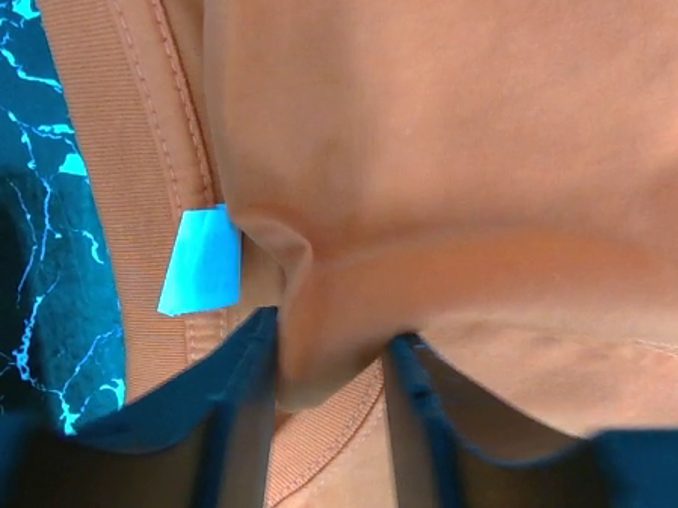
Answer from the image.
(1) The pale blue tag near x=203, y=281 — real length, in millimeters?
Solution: Physically, the pale blue tag near x=203, y=281 is about 26 mm in length.
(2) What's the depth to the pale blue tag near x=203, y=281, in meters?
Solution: The depth of the pale blue tag near x=203, y=281 is 0.15 m.
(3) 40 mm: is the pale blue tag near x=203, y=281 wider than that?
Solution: no
